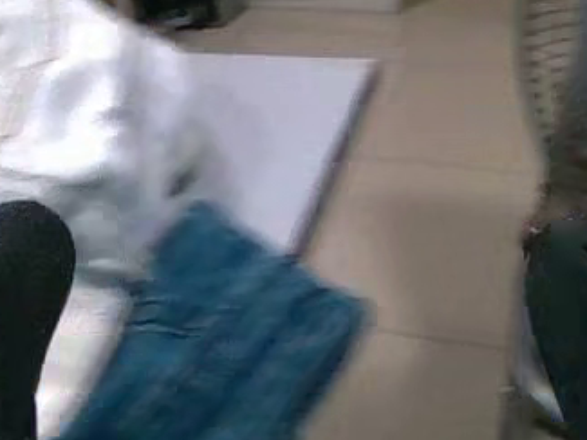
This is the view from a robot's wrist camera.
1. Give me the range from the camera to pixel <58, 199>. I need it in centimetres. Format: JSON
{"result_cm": 23.2}
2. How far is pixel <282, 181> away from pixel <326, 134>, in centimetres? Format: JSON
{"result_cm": 5.1}
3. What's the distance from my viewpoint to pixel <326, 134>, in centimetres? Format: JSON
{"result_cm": 39.8}
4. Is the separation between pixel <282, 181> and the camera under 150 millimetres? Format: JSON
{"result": false}
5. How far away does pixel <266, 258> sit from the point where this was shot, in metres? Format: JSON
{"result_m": 0.257}
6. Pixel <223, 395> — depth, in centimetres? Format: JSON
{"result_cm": 22.3}
